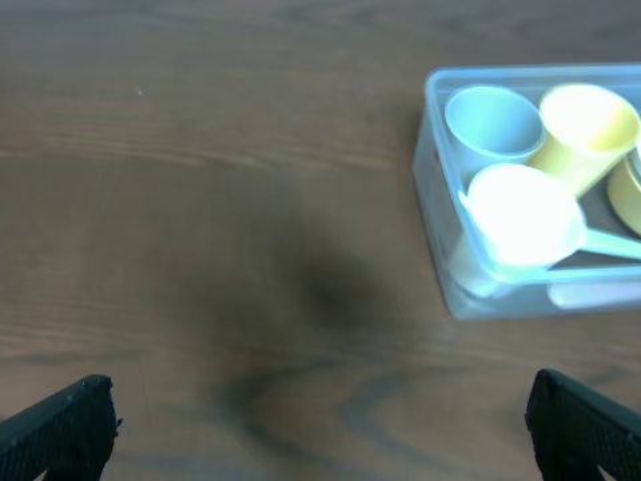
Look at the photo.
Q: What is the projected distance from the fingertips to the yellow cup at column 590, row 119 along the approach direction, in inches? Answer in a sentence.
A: The forward offset of the yellow cup at column 590, row 119 from the gripper's fingertips along the approach axis is 11.6 in.
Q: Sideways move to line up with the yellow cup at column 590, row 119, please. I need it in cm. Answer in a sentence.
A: The sideways correction needed to align the end effector with the yellow cup at column 590, row 119 is 23.0 cm right.
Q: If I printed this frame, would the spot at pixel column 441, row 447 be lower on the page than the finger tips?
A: Yes.
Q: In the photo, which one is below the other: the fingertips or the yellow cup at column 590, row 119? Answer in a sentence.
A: The fingertips appear below the yellow cup at column 590, row 119 in the photo.
